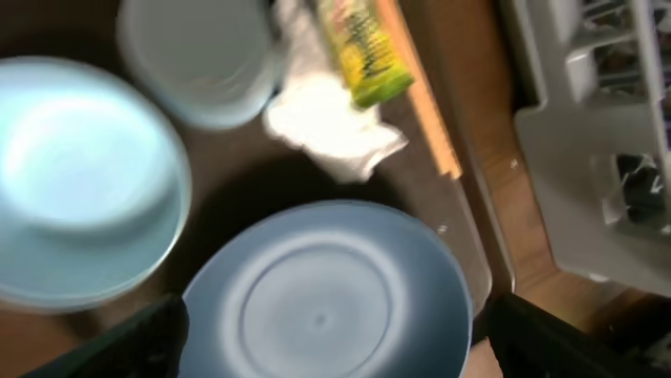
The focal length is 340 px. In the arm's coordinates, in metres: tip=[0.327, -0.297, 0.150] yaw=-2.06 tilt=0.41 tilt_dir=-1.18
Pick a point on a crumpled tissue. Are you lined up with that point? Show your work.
Crumpled tissue: pixel (330, 125)
Spot straight below the gripper: (282, 214)
Offset right in the image ~ 0.033 m
Offset up in the image ~ 0.056 m
Image right, in the arm's axes = (cos(yaw), sin(yaw)) = (cos(-2.06), sin(-2.06)) = (-0.470, -0.883)
Image up, in the arm's axes = (-sin(yaw), cos(yaw)) = (0.883, -0.470)
Move = offset right * image right + offset up * image up = 0.033 * (-0.470, -0.883) + 0.056 * (0.883, -0.470) = (0.034, -0.055) m
New position = tip + move = (0.327, -0.297) + (0.034, -0.055) = (0.361, -0.352) m
Length of the move = sqrt(0.034**2 + (-0.055)**2) = 0.065 m
Lined up (within 0.02 m)? 0.065 >= 0.02, so no
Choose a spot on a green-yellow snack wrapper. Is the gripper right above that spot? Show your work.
Green-yellow snack wrapper: pixel (361, 53)
Spot straight below the gripper: (282, 214)
Offset right in the image ~ 0.053 m
Offset up in the image ~ 0.103 m
Image right, in the arm's axes = (cos(yaw), sin(yaw)) = (cos(-2.06), sin(-2.06)) = (-0.470, -0.883)
Image up, in the arm's axes = (-sin(yaw), cos(yaw)) = (0.883, -0.470)
Move = offset right * image right + offset up * image up = 0.053 * (-0.470, -0.883) + 0.103 * (0.883, -0.470) = (0.066, -0.095) m
New position = tip + move = (0.327, -0.297) + (0.066, -0.095) = (0.393, -0.392) m
Length of the move = sqrt(0.066**2 + (-0.095)**2) = 0.116 m
Lined up (within 0.02 m)? 0.116 >= 0.02, so no
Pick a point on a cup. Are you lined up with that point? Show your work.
Cup: pixel (204, 58)
Spot straight below the gripper: (282, 214)
Offset right in the image ~ -0.038 m
Offset up in the image ~ 0.080 m
Image right, in the arm's axes = (cos(yaw), sin(yaw)) = (cos(-2.06), sin(-2.06)) = (-0.470, -0.883)
Image up, in the arm's axes = (-sin(yaw), cos(yaw)) = (0.883, -0.470)
Move = offset right * image right + offset up * image up = -0.038 * (-0.470, -0.883) + 0.080 * (0.883, -0.470) = (0.089, -0.004) m
New position = tip + move = (0.327, -0.297) + (0.089, -0.004) = (0.416, -0.301) m
Length of the move = sqrt(0.089**2 + (-0.004)**2) = 0.089 m
Lined up (within 0.02 m)? 0.089 >= 0.02, so no
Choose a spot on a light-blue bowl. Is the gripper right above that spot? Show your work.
Light-blue bowl: pixel (85, 189)
Spot straight below the gripper: (282, 214)
Offset right in the image ~ -0.118 m
Offset up in the image ~ 0.015 m
Image right, in the arm's axes = (cos(yaw), sin(yaw)) = (cos(-2.06), sin(-2.06)) = (-0.470, -0.883)
Image up, in the arm's axes = (-sin(yaw), cos(yaw)) = (0.883, -0.470)
Move = offset right * image right + offset up * image up = -0.118 * (-0.470, -0.883) + 0.015 * (0.883, -0.470) = (0.069, 0.097) m
New position = tip + move = (0.327, -0.297) + (0.069, 0.097) = (0.396, -0.200) m
Length of the move = sqrt(0.069**2 + 0.097**2) = 0.119 m
Lined up (within 0.02 m)? 0.119 >= 0.02, so no
